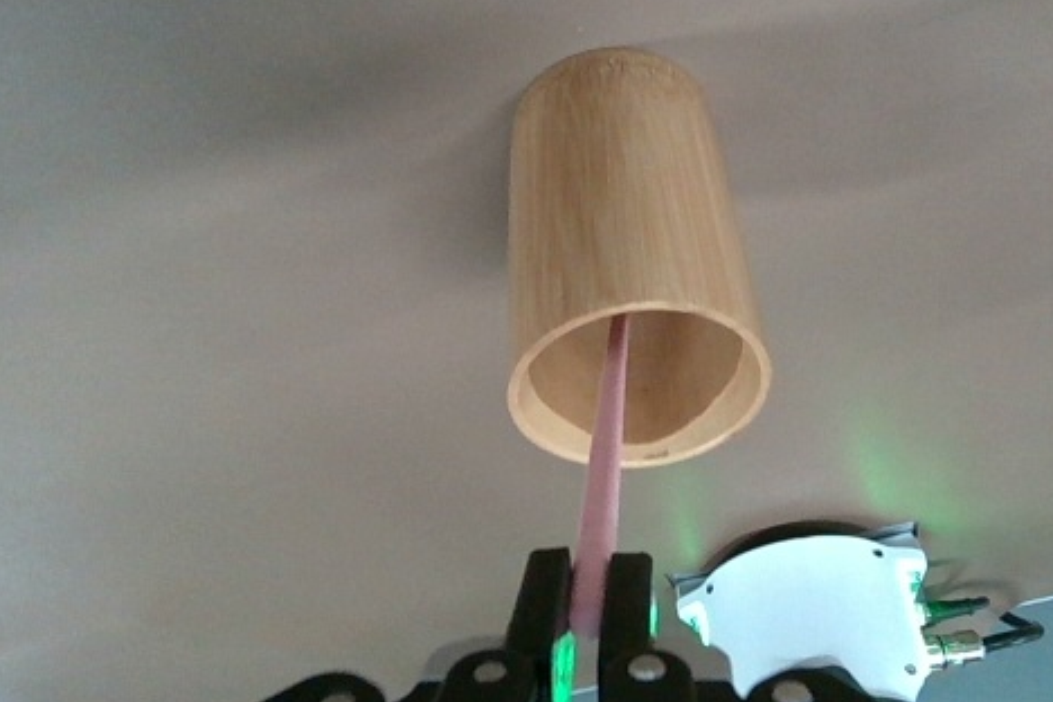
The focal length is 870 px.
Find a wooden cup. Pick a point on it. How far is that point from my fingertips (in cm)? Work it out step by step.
Where the fingertips would meet: at (591, 592), depth ≈ 16.4 cm
Wooden cup: at (622, 205), depth ≈ 26.0 cm
Ahead = object depth - fingertip depth = 26.0 - 16.4 = 9.6 cm
Right of the fingertips ≈ 0.3 cm
Down from the fingertips ≈ -8.1 cm
Distance = sqrt(ahead^2 + right^2 + down^2) = sqrt(9.6^2 + 0.3^2 + (-8.1)^2) = 12.6 cm
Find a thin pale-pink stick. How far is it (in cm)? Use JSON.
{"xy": [595, 547], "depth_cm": 16.3}
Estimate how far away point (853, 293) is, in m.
0.434
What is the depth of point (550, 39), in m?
0.315
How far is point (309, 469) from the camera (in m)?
0.500
